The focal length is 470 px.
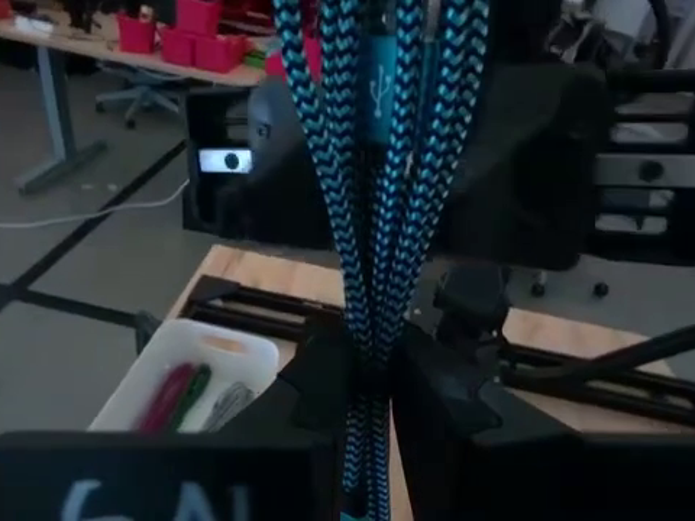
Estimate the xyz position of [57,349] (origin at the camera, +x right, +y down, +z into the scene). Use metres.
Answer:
(-1.022, 0.313, 1.602)

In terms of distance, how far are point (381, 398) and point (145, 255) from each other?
223.7cm

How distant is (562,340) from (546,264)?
68.2 centimetres

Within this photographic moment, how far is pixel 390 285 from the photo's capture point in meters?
0.088

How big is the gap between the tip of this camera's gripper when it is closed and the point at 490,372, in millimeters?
571

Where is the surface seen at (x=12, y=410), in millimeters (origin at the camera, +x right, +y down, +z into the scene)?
(-1027, 459, 1384)

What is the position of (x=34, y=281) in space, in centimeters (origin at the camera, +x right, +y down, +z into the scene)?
(-127.9, 8.5, 185.5)

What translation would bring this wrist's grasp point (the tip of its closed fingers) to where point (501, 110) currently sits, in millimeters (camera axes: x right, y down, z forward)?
(36, -62, 22)

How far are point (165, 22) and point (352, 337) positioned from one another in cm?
229.5

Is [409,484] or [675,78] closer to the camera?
[409,484]

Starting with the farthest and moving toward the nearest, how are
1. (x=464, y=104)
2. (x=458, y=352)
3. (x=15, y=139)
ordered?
(x=15, y=139), (x=458, y=352), (x=464, y=104)

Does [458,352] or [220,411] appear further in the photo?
[458,352]

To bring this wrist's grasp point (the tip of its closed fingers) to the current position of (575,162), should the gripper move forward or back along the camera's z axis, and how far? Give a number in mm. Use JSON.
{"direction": "forward", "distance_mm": 26}

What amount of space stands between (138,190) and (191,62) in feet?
3.130

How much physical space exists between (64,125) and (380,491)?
3012 millimetres

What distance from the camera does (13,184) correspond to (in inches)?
94.65

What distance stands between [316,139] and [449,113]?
0.072 feet

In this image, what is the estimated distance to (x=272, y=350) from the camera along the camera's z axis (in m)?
0.532

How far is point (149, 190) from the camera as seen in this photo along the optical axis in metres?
2.612

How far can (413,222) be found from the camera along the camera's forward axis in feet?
0.266

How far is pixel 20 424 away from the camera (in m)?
1.354

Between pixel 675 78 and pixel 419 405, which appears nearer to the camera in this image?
pixel 419 405

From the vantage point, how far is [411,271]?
8.6 centimetres

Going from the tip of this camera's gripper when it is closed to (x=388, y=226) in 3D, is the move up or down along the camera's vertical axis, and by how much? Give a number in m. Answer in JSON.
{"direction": "up", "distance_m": 0.026}

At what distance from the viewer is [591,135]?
135 mm

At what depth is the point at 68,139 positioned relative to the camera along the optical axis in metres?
2.596

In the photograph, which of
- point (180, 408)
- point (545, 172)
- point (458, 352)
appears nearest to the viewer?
point (545, 172)
